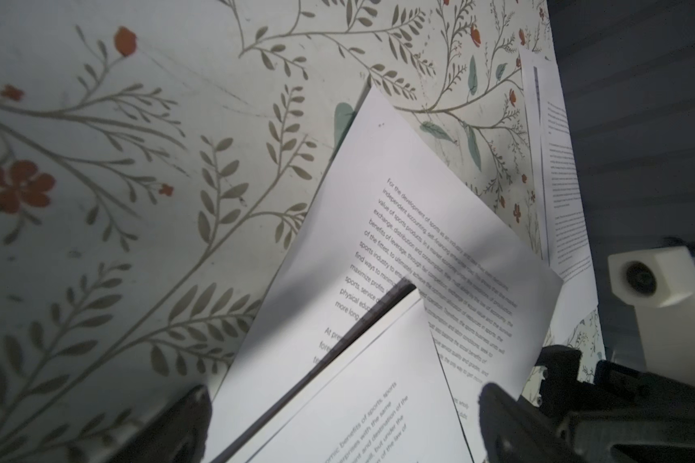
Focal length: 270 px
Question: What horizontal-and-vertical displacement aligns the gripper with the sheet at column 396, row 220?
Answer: 1.3 in right, then 1.1 in up

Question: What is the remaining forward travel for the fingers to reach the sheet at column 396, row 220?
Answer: 3.4 in

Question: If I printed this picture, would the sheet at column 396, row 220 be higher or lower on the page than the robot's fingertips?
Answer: higher

